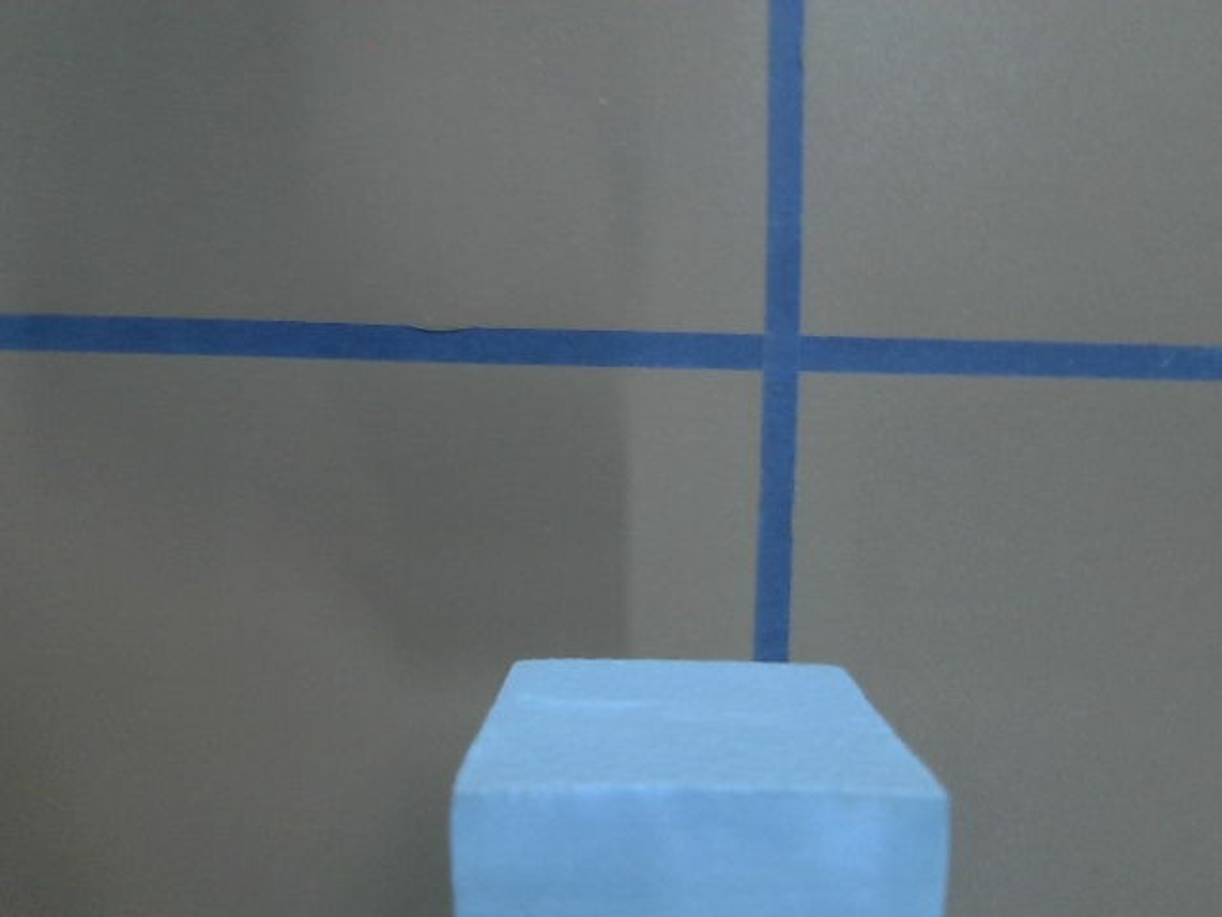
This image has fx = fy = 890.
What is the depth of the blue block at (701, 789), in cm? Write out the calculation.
True size ~ 6.2 cm
Opposite edges: (455, 789), (940, 789)
Size in the image = 940 - 455 = 485 px
Distance from the camera = focal length * true size / size in the image = 890 * 6.2 / 485 = 11.4 cm
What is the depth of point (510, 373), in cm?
24.1
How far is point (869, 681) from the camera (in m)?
0.247
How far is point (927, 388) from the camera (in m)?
0.245
